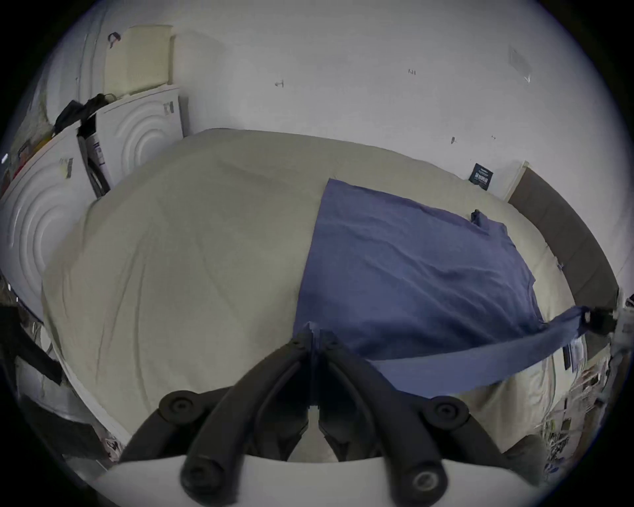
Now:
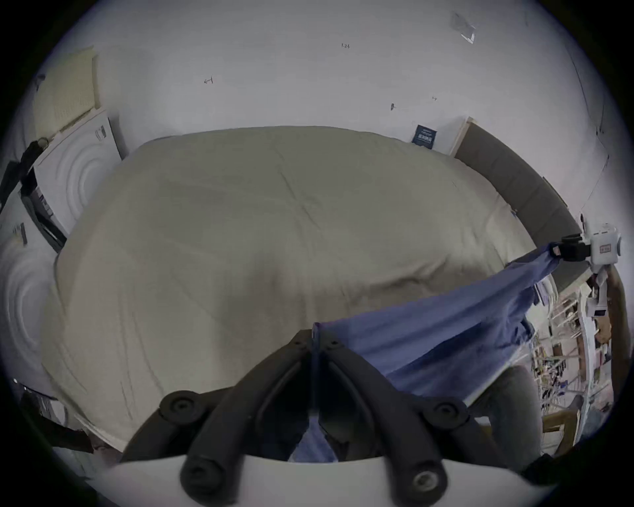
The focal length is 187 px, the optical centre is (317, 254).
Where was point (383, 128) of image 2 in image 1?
[441, 161]
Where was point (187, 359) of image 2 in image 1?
[184, 335]
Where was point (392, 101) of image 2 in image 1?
[452, 135]
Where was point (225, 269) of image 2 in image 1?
[256, 255]
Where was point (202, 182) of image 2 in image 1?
[256, 172]
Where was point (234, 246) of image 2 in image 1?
[273, 235]
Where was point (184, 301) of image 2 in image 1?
[203, 276]
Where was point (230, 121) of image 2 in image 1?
[294, 127]
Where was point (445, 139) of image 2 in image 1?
[501, 182]
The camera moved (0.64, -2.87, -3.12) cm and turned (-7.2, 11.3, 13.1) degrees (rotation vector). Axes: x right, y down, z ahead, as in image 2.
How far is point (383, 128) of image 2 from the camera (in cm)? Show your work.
Same point in image 1: (441, 161)
Lens distortion: too large to triangulate
Depth by eye ≈ 90.4 cm
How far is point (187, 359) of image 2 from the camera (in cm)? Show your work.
Same point in image 1: (184, 335)
Lens distortion: too large to triangulate
Depth by eye ≈ 19.2 cm
